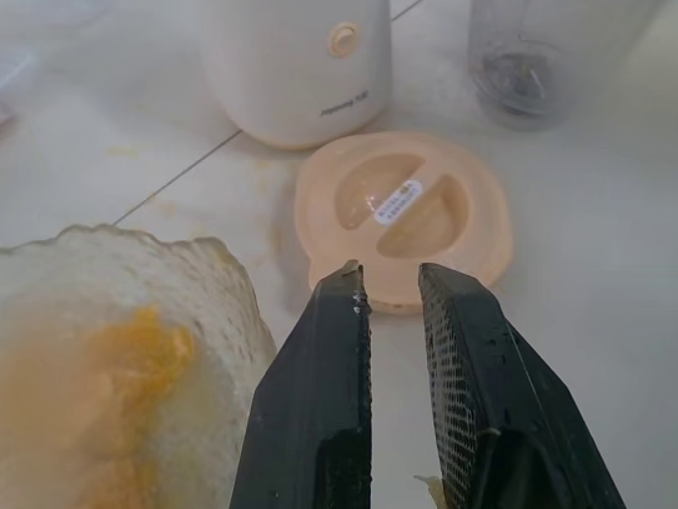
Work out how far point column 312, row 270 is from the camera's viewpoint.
around 10.7 inches
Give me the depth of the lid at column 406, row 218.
around 11.3 inches
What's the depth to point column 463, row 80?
around 15.1 inches
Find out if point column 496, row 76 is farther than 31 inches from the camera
no
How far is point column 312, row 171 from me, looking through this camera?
around 12.2 inches
